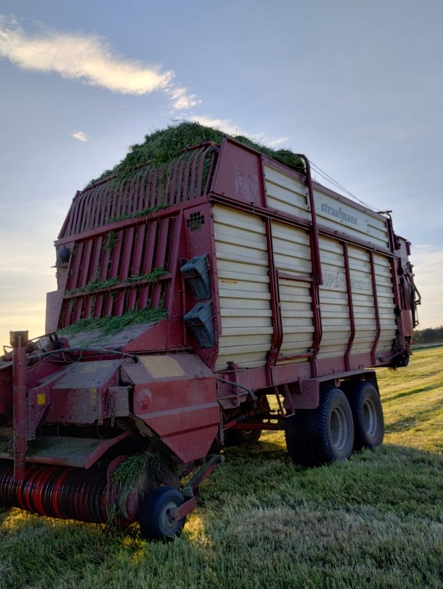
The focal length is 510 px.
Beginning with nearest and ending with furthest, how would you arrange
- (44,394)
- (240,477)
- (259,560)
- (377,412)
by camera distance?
(259,560)
(44,394)
(240,477)
(377,412)

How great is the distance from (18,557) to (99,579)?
0.87m

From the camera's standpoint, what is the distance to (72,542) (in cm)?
394

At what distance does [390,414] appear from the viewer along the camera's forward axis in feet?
34.7

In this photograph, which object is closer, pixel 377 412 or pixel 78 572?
pixel 78 572

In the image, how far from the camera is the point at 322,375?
22.7 ft

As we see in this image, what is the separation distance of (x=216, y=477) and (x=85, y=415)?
2734 millimetres

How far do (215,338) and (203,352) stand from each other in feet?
0.65

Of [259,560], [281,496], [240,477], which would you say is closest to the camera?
[259,560]

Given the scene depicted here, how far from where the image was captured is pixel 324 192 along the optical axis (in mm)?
7499

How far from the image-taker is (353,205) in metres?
8.40

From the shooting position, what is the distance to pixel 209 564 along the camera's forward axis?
3388 millimetres

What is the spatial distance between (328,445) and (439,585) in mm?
3429

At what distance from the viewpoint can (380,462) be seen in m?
6.37

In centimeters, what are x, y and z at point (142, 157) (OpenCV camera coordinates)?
(-97, -167, 620)

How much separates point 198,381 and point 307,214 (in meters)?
3.33

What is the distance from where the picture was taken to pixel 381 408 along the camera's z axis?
823 centimetres

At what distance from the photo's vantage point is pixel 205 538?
12.6ft

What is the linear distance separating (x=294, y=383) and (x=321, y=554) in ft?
10.00

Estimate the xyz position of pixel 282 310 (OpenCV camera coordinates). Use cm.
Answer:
(71, 18, 592)

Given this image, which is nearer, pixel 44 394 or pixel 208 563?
pixel 208 563

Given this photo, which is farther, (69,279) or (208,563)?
(69,279)

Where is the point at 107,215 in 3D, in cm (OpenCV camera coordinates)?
(-138, -96, 618)
